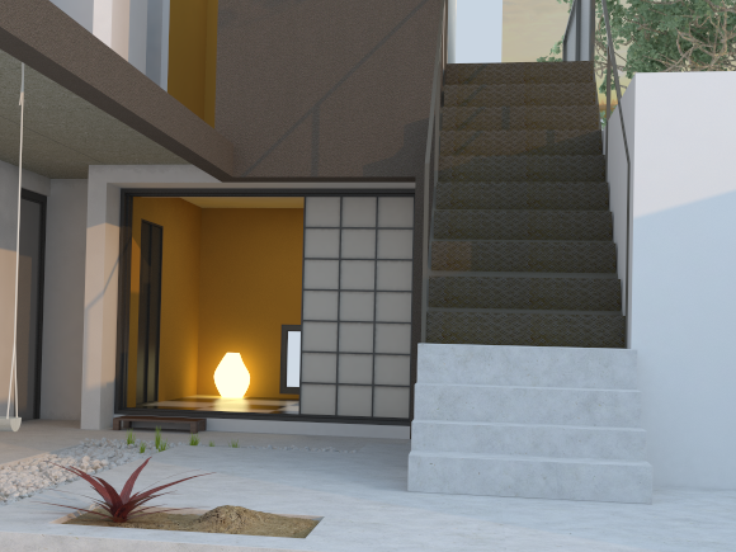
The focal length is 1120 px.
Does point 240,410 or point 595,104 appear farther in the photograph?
point 240,410

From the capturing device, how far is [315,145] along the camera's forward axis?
8651 mm

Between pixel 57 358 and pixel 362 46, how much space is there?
3.93m

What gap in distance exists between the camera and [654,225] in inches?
247

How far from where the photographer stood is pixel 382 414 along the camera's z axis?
9.27 meters

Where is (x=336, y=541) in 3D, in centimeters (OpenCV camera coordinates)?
(-12, 99, 415)

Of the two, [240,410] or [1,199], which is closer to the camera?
[1,199]

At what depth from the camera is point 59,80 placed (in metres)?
5.41

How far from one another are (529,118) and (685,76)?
205 centimetres

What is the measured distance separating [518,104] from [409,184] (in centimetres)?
108

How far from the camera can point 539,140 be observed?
8004mm

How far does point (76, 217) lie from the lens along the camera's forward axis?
9.99 metres

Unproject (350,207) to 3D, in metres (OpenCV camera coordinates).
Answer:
(-0.15, -0.57, 9.39)

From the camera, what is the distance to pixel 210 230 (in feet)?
40.2

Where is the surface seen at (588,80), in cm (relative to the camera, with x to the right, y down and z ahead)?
(166, -148, 872)

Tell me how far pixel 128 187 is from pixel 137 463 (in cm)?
367

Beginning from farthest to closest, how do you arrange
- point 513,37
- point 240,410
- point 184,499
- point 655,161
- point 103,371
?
point 513,37
point 240,410
point 103,371
point 655,161
point 184,499

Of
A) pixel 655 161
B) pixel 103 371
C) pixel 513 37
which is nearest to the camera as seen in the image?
pixel 655 161

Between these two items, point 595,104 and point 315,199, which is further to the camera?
point 315,199

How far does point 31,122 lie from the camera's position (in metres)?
7.29

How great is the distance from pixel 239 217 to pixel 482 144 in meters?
4.74

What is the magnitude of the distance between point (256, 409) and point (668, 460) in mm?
4769

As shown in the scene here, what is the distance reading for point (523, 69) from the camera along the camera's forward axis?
8.78 metres
